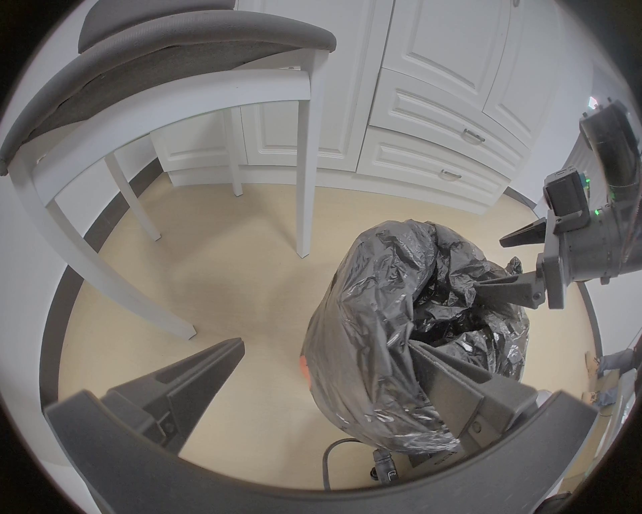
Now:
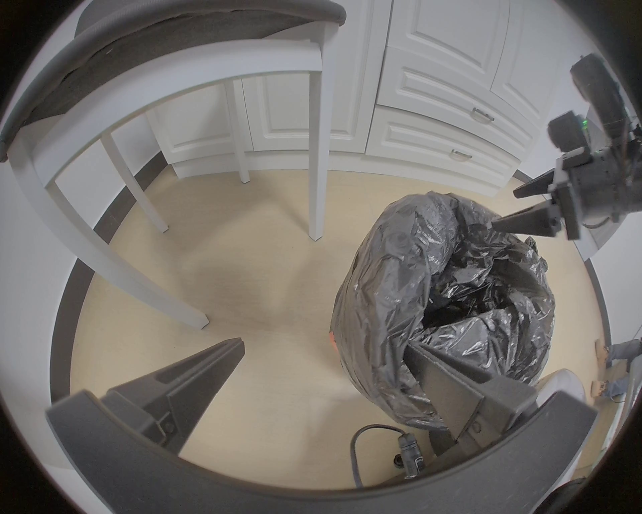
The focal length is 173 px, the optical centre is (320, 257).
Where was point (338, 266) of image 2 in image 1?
[323, 283]
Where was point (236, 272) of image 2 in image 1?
[224, 285]
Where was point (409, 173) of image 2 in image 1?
[398, 191]
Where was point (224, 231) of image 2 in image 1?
[215, 243]
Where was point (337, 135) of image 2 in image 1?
[329, 153]
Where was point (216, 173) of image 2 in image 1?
[211, 184]
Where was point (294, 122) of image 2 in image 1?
[287, 139]
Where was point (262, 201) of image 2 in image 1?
[254, 215]
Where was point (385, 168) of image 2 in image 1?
[375, 186]
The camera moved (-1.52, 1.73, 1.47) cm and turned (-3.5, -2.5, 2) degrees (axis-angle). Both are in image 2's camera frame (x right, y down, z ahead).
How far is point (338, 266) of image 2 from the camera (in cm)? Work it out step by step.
In image 1: (323, 283)
Lens distortion: small
Without the rotation = (323, 283) rotated by (3.5, 2.5, -2) degrees = (331, 272)
Shift in x = 331 - 338 = -7 px, too small to triangulate
Depth ≈ 40.4 cm
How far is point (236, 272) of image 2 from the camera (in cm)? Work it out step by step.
In image 1: (224, 285)
Lens distortion: too large to triangulate
Depth ≈ 38.2 cm
